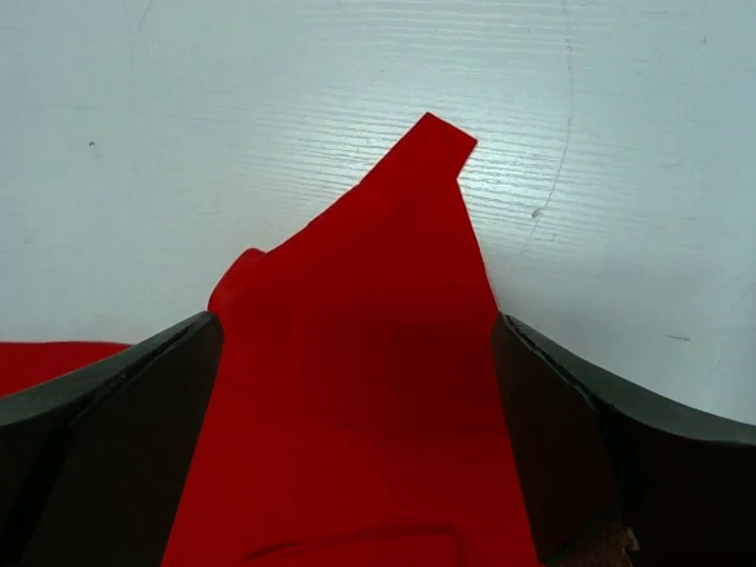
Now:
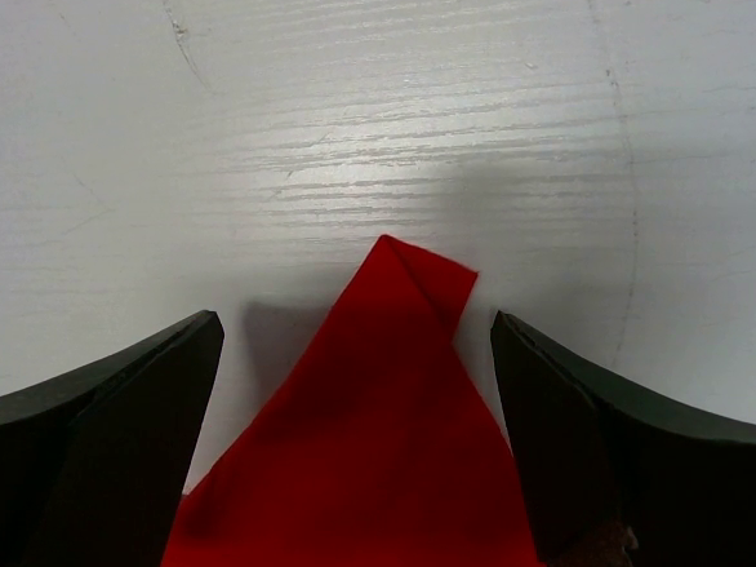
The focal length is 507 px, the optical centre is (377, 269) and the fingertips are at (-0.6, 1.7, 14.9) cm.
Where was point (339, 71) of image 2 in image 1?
[422, 17]
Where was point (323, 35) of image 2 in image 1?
out of view
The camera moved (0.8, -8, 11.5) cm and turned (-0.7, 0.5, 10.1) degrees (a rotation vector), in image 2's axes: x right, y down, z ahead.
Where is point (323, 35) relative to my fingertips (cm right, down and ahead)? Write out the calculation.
Match in image 1: out of view, so can't triangulate
Depth ≈ 14.9 cm
Right of the camera = (x - centre x) * depth / focal length = (323 - 377) * 14.9 / 507 = -1.6 cm
Down from the camera = (y - centre y) * depth / focal length = (35 - 269) * 14.9 / 507 = -6.9 cm
From the fingertips = (right, down, depth) - fingertips = (-1.6, -6.9, 14.9) - (-0.6, 1.7, 14.9) = (-1.0, -8.6, 0.0) cm
Between the fingers? no
